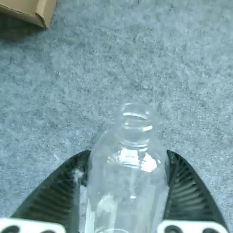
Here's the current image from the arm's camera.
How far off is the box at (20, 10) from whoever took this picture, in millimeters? About 183 millimeters
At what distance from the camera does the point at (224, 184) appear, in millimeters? About 268 millimeters
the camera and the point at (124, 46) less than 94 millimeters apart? Nope
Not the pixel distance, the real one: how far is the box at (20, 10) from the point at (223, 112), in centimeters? About 23 centimeters
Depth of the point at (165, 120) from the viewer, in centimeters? About 25 centimeters
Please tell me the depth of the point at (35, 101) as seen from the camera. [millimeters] About 229 millimeters
